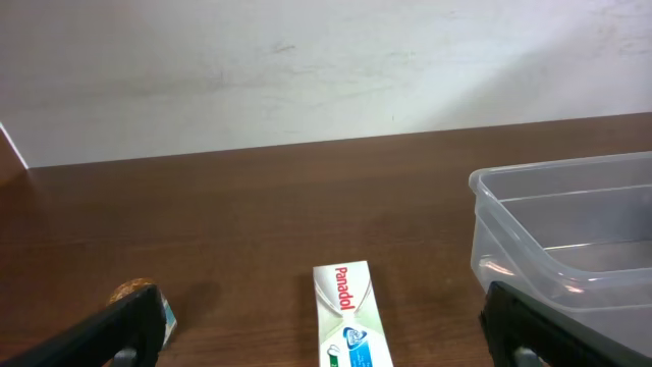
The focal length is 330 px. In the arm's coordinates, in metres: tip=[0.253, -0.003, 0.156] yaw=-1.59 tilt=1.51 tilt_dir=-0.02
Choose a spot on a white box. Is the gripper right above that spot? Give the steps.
White box: pixel (351, 334)
Where the gripper would land: below the picture
Error right in the picture ≈ 0.009 m
Error up in the picture ≈ 0.088 m
Picture right, in the arm's axes = (cos(yaw), sin(yaw)) = (cos(-1.59), sin(-1.59)) = (-0.019, -1.000)
Picture up, in the arm's axes = (-sin(yaw), cos(yaw)) = (1.000, -0.019)
Move = error right * picture right + error up * picture up = 0.009 * (-0.019, -1.000) + 0.088 * (1.000, -0.019) = (0.088, -0.011) m
Goal = tip + move = (0.253, -0.003) + (0.088, -0.011) = (0.341, -0.014) m
Distance to move = sqrt(0.088^2 + (-0.011)^2) = 0.089 m
Lined up (within 0.02 m)? 0.089 >= 0.02, so no
